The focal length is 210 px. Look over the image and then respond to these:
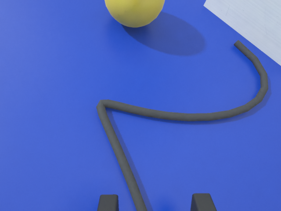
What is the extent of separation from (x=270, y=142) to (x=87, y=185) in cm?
15.8

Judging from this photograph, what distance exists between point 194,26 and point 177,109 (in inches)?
4.24

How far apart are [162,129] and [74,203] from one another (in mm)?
82

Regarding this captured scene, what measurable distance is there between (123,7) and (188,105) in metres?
0.100

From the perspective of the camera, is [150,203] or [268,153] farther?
[268,153]

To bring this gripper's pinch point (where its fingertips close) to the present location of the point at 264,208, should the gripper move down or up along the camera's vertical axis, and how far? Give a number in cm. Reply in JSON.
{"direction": "down", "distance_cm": 2.0}

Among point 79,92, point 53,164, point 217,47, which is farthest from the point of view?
point 217,47

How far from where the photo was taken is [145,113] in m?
0.167

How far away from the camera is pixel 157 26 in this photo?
8.75 inches

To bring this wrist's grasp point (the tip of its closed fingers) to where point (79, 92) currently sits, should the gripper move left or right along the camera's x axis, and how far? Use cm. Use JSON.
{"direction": "left", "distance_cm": 5.7}

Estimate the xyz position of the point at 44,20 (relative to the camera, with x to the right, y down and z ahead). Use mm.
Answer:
(-90, -79, 196)

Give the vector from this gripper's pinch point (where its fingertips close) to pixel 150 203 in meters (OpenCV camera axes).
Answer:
(-0.002, 0.010, 0.023)

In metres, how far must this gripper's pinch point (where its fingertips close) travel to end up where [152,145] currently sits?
0.050

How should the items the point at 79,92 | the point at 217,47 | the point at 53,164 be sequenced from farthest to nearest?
the point at 217,47, the point at 79,92, the point at 53,164

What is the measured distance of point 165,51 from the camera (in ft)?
0.684

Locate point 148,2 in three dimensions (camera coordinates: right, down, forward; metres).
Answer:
(0.007, -0.085, 0.175)

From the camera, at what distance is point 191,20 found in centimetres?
23.7

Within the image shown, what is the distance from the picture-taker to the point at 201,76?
0.204 metres

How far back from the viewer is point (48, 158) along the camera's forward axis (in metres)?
0.144

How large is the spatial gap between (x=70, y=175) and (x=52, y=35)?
4.93 inches

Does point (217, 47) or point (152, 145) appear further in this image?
point (217, 47)

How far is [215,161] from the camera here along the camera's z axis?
0.167 m

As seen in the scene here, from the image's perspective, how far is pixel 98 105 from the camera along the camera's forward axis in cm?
16.2

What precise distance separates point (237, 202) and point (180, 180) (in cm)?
4.6

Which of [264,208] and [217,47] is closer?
[264,208]

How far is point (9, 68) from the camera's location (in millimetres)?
168

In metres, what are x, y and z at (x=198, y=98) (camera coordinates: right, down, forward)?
(0.052, -0.006, 0.191)
